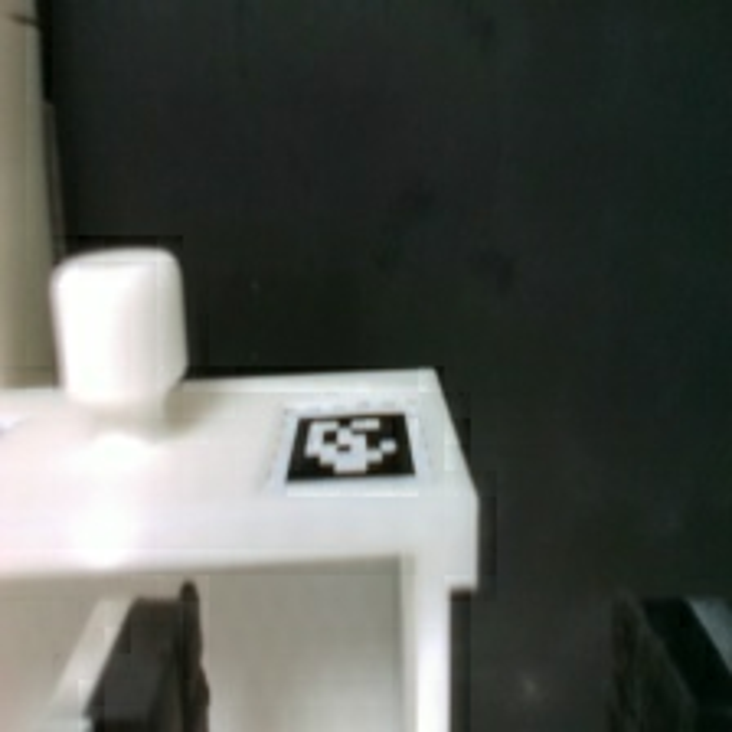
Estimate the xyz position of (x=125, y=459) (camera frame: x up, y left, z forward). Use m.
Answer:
(-0.009, 0.040, 0.085)

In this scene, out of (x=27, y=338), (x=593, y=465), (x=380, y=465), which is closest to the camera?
(x=380, y=465)

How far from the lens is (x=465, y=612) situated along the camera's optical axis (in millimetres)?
180

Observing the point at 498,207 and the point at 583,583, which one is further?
the point at 583,583

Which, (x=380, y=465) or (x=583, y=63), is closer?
(x=380, y=465)

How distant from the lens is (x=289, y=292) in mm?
162

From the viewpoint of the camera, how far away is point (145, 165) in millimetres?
155

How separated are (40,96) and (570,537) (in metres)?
0.181

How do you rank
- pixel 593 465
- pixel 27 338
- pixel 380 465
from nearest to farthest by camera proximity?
1. pixel 380 465
2. pixel 27 338
3. pixel 593 465

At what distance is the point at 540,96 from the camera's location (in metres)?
0.153

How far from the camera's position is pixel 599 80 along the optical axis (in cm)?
15.2

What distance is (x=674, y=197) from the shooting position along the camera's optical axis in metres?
0.158

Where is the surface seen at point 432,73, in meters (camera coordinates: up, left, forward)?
(0.047, -0.018, 0.152)

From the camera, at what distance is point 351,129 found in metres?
0.154

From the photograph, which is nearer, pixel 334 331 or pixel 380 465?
pixel 380 465

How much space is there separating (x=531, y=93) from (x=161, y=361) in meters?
0.115

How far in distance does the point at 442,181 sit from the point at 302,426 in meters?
0.080

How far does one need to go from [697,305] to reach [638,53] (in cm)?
4.9

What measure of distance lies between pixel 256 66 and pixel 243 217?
25 millimetres

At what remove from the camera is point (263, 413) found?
0.329ft

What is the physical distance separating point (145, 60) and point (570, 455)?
14.9 cm

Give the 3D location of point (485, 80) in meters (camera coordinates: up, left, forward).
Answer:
(0.046, -0.034, 0.152)

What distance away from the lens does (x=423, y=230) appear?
15.9cm
